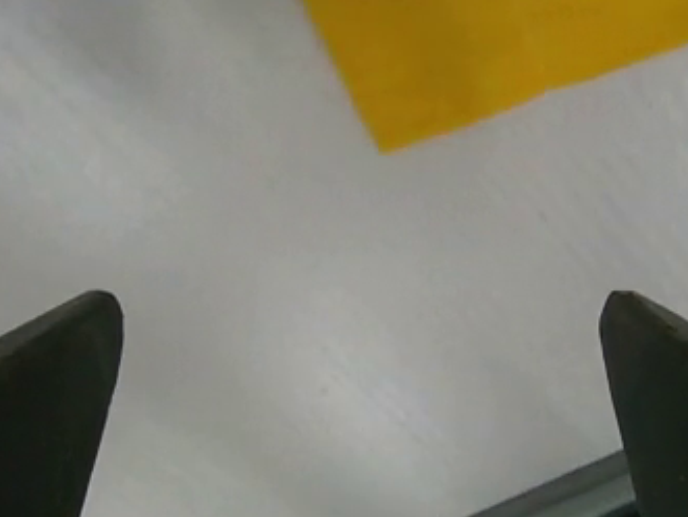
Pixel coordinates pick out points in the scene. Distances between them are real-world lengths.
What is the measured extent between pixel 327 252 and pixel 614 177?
75 mm

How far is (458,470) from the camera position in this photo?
0.924ft

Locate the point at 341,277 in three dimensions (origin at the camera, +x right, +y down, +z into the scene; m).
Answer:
(0.000, 0.005, 0.218)

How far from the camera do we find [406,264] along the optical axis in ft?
0.710

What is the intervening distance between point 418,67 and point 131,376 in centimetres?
12.5

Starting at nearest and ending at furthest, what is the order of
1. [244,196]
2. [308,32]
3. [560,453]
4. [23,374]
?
[23,374]
[308,32]
[244,196]
[560,453]

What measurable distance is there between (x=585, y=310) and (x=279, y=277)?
0.088 m

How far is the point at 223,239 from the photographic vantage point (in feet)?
0.679

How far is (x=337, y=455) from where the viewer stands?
27.2cm

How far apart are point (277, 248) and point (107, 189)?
0.145 ft

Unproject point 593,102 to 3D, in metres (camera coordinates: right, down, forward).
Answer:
(0.058, -0.036, 0.185)

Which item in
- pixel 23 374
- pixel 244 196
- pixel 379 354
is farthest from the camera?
pixel 379 354

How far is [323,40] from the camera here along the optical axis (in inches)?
6.75

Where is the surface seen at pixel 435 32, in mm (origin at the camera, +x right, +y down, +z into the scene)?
(20, -49, 171)

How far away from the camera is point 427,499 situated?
0.958 ft

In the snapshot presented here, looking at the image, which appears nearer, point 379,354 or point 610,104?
point 610,104

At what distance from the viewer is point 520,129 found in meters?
0.189

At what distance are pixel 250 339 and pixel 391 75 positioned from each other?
3.56 inches

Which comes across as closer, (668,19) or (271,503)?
(668,19)

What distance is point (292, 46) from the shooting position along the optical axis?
0.172m

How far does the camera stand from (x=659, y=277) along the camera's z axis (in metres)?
0.225

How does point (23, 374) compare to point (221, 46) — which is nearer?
point (23, 374)

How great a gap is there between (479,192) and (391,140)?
0.028 meters
